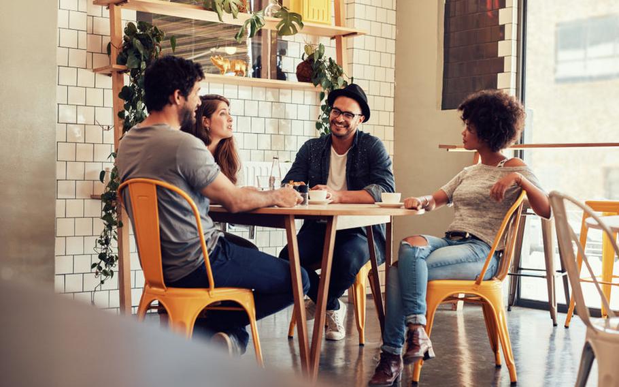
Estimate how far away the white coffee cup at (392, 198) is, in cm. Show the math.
Endpoints: (380, 198), (401, 198)
Actual size ~ 9.0 cm
Apparent size = 401 - 380 = 21 px
Focal length ~ 740 px
Depth = focal length * actual size / apparent size = 740 * 9.0 / 21 = 317.1 cm
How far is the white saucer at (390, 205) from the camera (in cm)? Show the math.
Endpoints: (376, 204), (403, 205)
Actual size ~ 11.6 cm
Apparent size = sqrt((403 - 376)**2 + (205 - 204)**2) = 27 px
Depth = focal length * actual size / apparent size = 740 * 11.6 / 27 = 317.9 cm
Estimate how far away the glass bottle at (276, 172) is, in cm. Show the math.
Endpoints: (276, 156), (272, 189)
Actual size ~ 16.4 cm
Apparent size = sqrt((276 - 272)**2 + (189 - 156)**2) = 33 px
Depth = focal length * actual size / apparent size = 740 * 16.4 / 33 = 367.8 cm
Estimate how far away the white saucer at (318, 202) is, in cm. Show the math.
Endpoints: (308, 202), (330, 202)
Actual size ~ 9.7 cm
Apparent size = 330 - 308 = 22 px
Depth = focal length * actual size / apparent size = 740 * 9.7 / 22 = 326.3 cm
